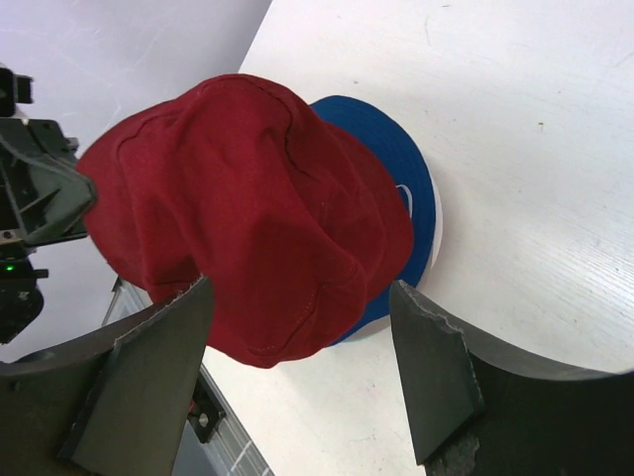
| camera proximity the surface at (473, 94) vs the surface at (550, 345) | The surface at (550, 345) |
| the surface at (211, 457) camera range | 60 centimeters |
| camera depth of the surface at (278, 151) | 19 centimeters |
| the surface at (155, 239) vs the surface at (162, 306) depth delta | 9 centimeters |
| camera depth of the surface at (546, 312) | 35 centimeters |
